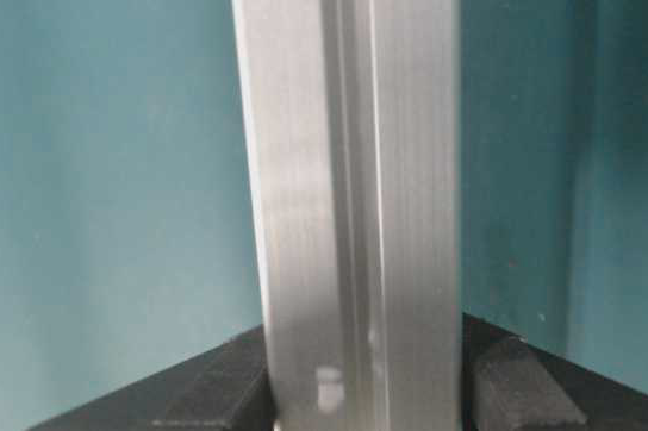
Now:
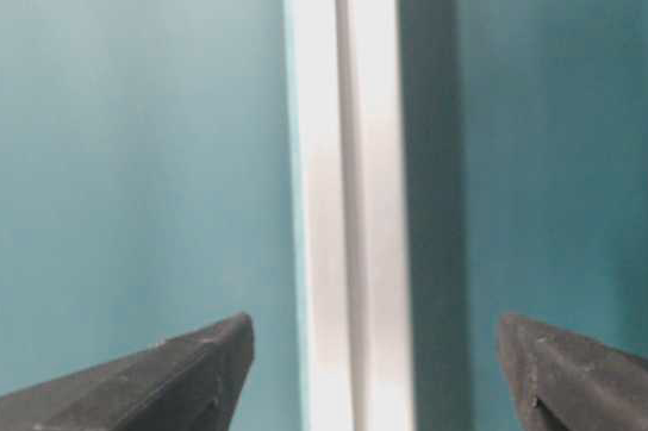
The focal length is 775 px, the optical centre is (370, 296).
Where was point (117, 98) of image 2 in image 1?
out of view
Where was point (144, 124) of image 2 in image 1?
out of view
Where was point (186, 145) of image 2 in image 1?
out of view
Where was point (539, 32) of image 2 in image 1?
out of view
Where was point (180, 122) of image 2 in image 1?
out of view
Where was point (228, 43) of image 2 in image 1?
out of view
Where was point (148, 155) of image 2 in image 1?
out of view
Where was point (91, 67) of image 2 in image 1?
out of view
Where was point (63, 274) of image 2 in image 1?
out of view
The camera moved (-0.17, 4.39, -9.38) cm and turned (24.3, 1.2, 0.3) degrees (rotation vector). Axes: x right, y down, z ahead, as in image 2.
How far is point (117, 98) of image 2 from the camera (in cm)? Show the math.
Same point in image 1: out of view, so can't triangulate
Estimated depth ≈ 28.2 cm
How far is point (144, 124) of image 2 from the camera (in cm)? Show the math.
Same point in image 1: out of view, so can't triangulate
Estimated depth ≈ 28.2 cm
